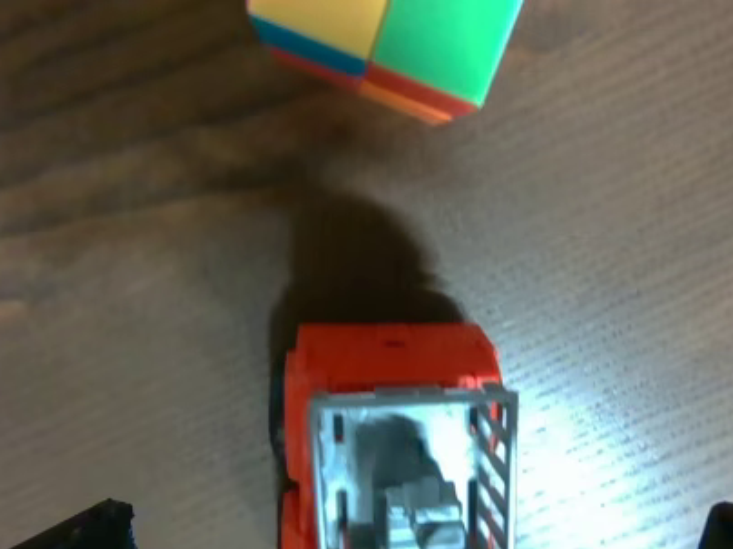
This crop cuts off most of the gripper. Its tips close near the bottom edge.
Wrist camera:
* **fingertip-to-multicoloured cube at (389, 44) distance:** 9 centimetres
